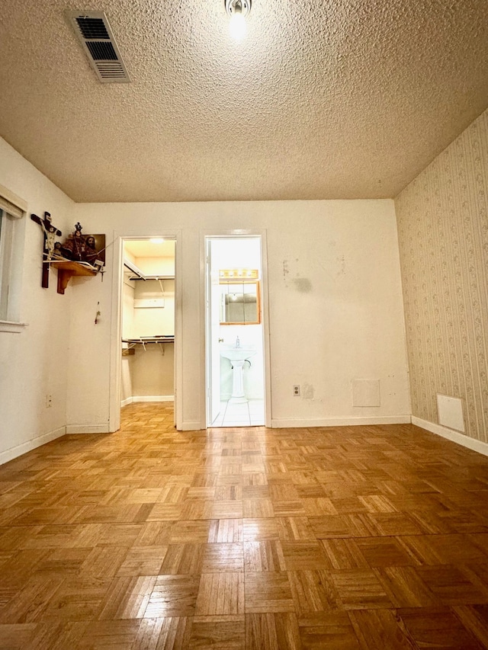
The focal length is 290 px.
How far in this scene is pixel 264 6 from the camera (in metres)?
1.37

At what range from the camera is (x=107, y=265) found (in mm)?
3123

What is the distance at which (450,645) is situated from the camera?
29.0 inches

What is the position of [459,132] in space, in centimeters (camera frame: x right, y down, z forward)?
(166, -149, 224)

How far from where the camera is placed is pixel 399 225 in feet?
10.5

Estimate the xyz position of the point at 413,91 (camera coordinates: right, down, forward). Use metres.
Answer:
(1.08, -1.49, 1.85)

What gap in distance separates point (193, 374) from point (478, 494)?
235 centimetres

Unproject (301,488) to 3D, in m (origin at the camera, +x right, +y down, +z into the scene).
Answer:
(0.32, 0.92, 1.63)

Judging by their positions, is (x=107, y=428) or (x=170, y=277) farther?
(x=170, y=277)

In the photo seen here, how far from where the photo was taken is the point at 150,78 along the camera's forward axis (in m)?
1.74

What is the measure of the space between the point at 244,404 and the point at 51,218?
322 cm

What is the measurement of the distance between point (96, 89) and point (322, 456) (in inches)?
113

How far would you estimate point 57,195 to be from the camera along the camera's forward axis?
2904mm

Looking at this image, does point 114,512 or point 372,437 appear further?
point 372,437

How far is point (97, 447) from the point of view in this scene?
2.47 meters

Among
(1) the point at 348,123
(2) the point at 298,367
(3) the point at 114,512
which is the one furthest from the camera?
(2) the point at 298,367

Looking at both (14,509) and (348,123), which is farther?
(348,123)

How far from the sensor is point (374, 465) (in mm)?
1952

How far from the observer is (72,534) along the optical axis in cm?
125

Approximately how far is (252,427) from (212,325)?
123 cm

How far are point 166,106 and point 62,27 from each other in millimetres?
631

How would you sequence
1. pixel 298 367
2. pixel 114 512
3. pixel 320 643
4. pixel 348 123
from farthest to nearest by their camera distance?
1. pixel 298 367
2. pixel 348 123
3. pixel 114 512
4. pixel 320 643

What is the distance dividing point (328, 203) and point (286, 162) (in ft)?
2.96
